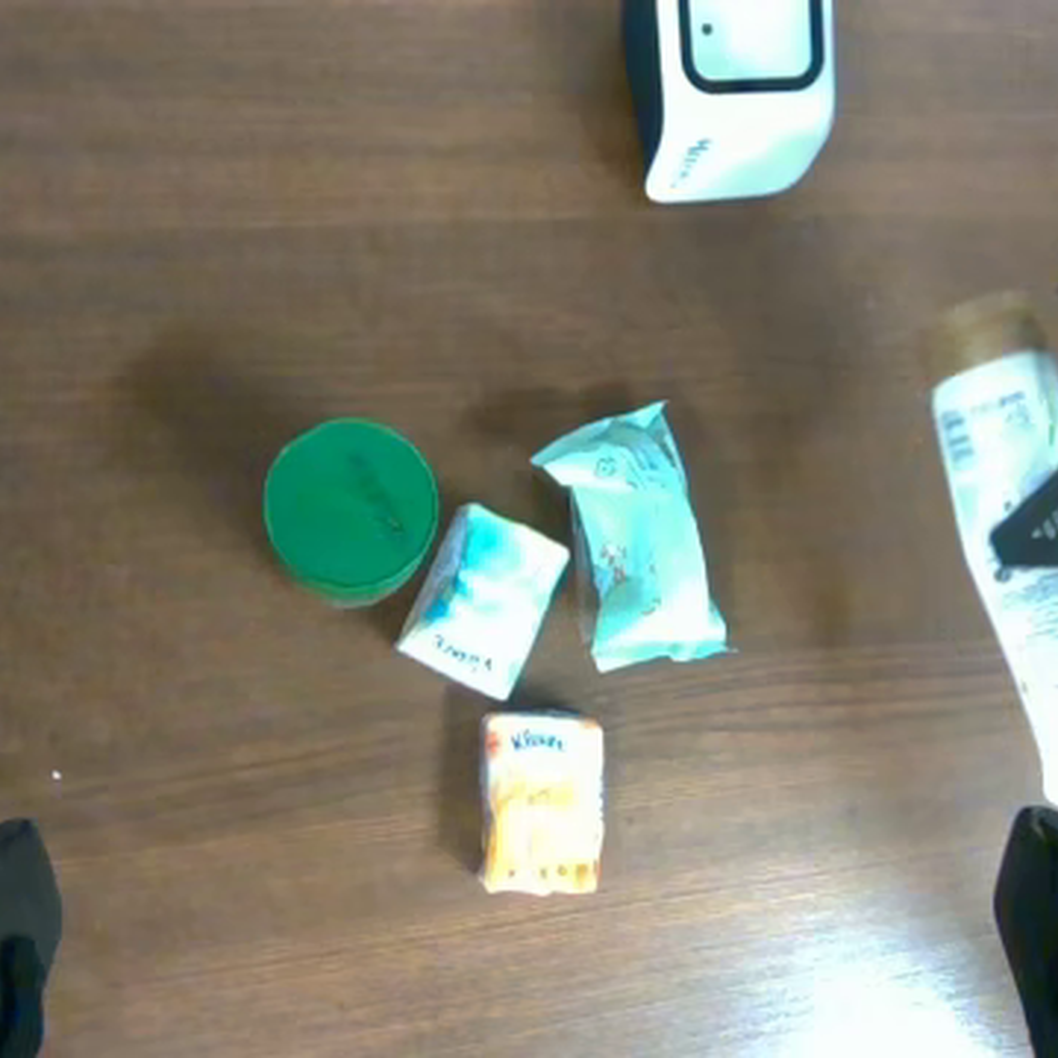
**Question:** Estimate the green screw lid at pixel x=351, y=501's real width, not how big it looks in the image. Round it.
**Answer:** 6 cm

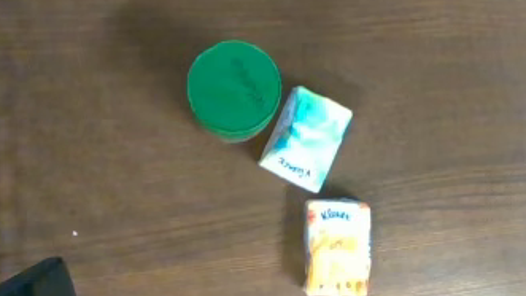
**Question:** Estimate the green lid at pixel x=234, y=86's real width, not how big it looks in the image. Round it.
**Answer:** 7 cm

